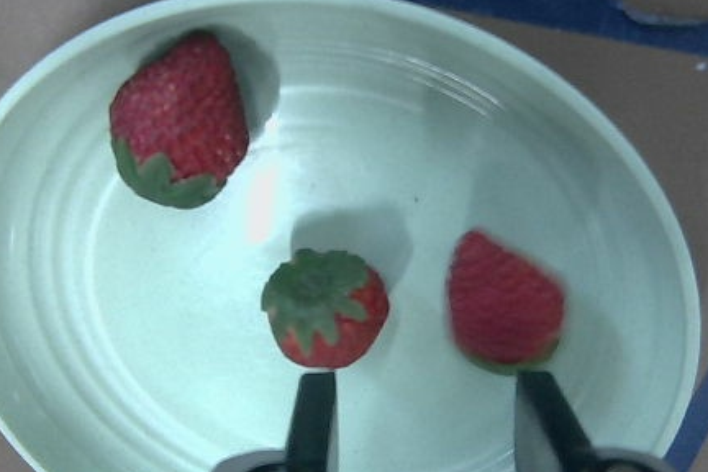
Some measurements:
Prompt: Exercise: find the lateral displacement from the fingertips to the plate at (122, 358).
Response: 8.8 centimetres left to line up with the plate at (122, 358).

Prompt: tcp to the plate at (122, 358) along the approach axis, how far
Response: About 6.5 centimetres, forward only.

